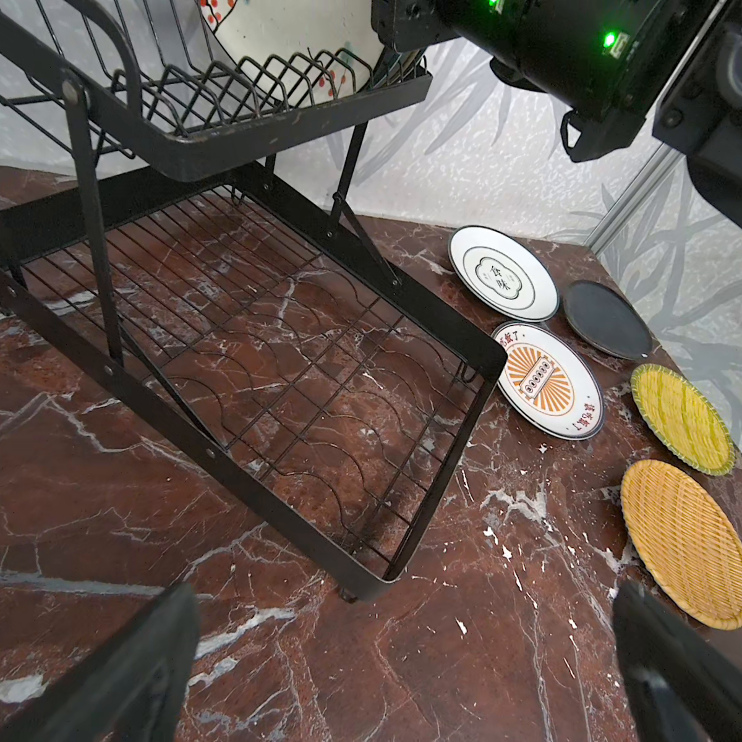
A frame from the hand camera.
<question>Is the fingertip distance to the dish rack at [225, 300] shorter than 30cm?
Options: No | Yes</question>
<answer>No</answer>
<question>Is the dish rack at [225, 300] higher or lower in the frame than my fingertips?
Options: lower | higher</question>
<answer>higher</answer>
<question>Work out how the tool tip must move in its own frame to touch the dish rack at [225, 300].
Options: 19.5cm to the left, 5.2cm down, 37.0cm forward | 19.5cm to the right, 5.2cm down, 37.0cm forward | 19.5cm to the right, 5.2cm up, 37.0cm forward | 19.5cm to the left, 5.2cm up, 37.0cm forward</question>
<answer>19.5cm to the left, 5.2cm down, 37.0cm forward</answer>
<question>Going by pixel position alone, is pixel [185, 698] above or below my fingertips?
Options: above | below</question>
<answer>below</answer>
